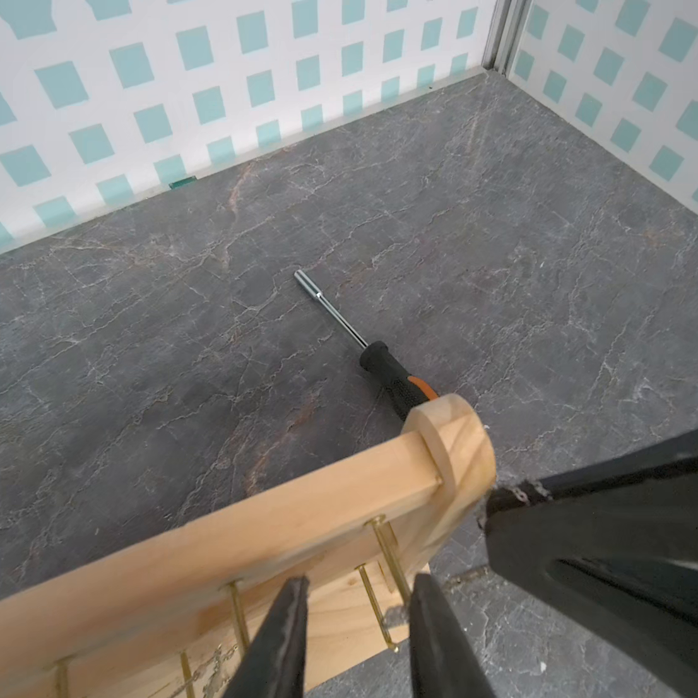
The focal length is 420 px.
the screwdriver at (406, 390) lateral offset from jaws ... 1.5 inches to the right
the screwdriver at (406, 390) forward offset from the jaw tips along the gripper's axis ... 8.0 inches
